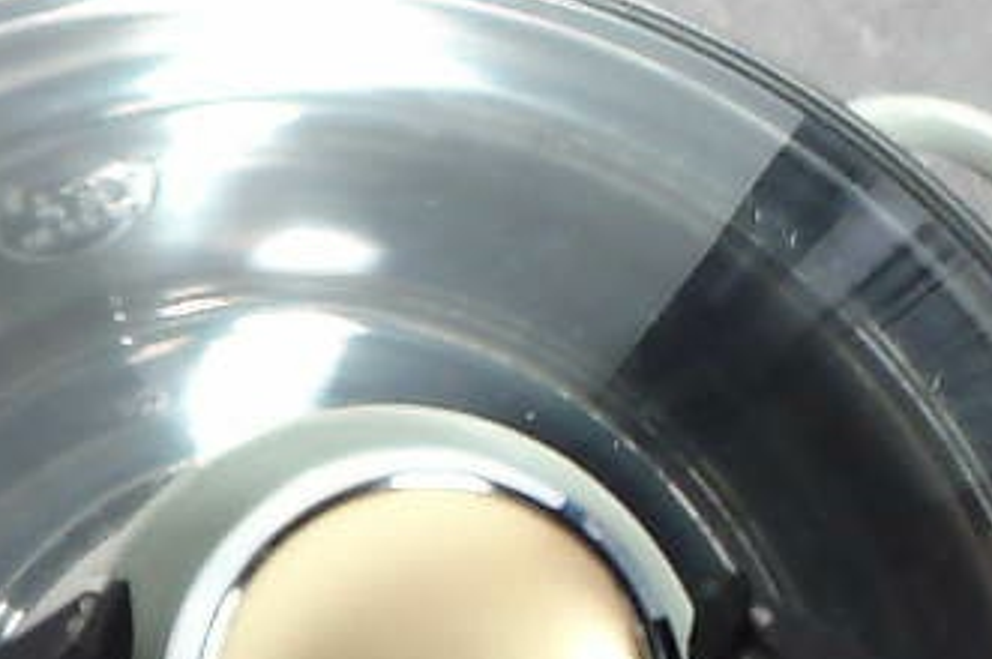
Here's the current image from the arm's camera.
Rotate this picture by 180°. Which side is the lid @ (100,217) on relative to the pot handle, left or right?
right

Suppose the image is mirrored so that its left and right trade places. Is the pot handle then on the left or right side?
left

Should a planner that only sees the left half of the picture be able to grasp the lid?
yes

